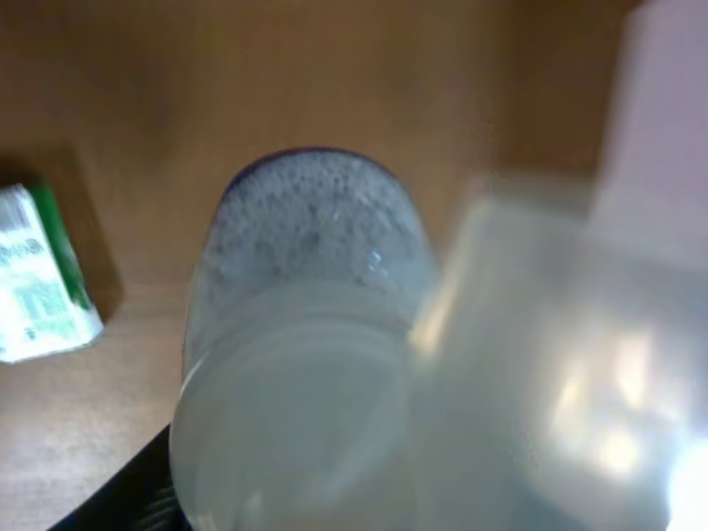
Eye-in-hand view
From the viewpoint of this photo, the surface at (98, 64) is 22.3 cm away.
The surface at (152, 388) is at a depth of 28.6 cm.
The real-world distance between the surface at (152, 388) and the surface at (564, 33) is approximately 29.9 cm.
